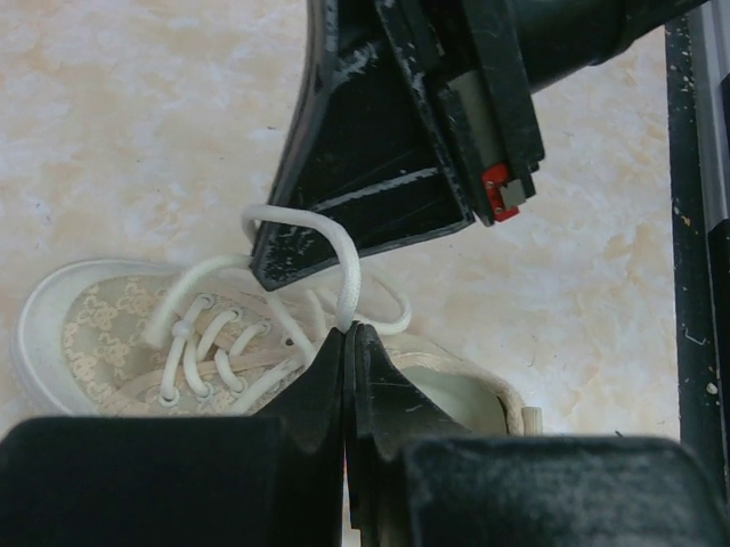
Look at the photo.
Does the extended centerline of the gripper come within 5 centimeters of the shoe? -> Nope
Still short of the shoe after the jaws advance 10 centimeters straight ahead? -> Nope
